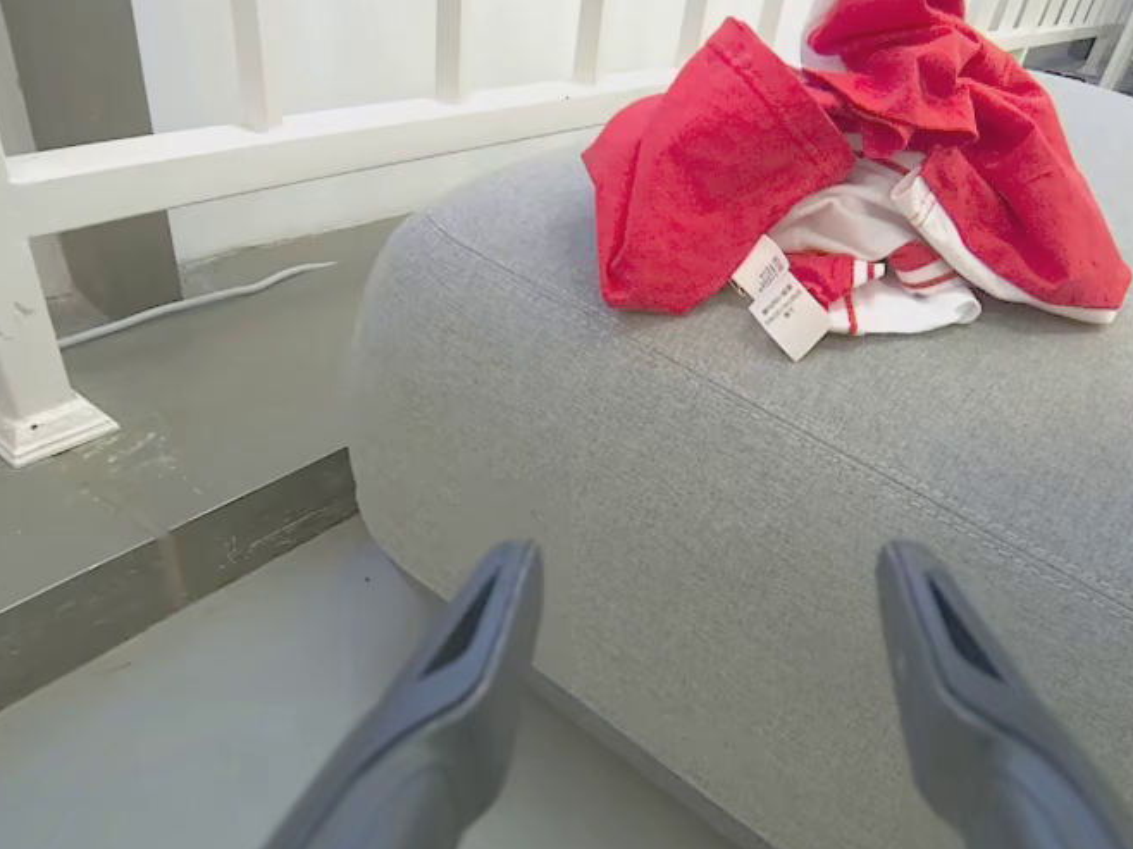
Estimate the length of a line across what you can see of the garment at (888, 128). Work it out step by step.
Real span ≈ 21.2 cm
Endpoints: (592, 144), (1056, 120)
Span in the image = √((1056 − 592)² + (144 − 120)²) = 465 px
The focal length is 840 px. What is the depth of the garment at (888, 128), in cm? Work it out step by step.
Distance from the camera = focal length × real span / span in the image = 840 × 21.2 / 465 = 38.3 cm
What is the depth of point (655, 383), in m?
0.38
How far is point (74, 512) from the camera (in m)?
0.55
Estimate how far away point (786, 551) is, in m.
0.36
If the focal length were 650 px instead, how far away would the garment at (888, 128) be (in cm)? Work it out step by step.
Distance from the camera = focal length × real span / span in the image = 650 × 21.2 / 465 = 29.6 cm
